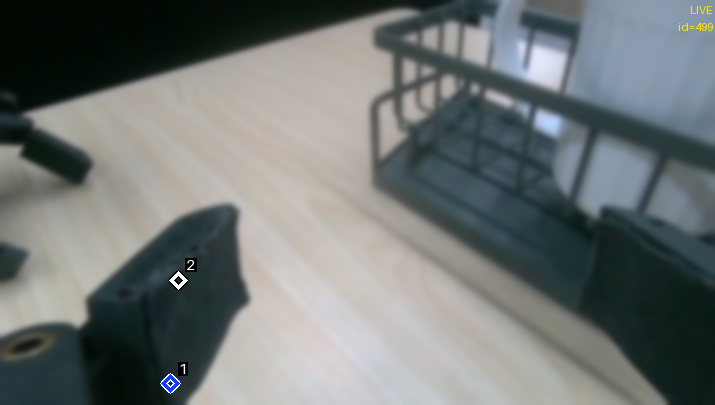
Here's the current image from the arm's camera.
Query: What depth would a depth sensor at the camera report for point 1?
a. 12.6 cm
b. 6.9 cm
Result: b
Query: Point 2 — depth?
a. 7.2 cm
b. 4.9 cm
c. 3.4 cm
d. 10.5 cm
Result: a
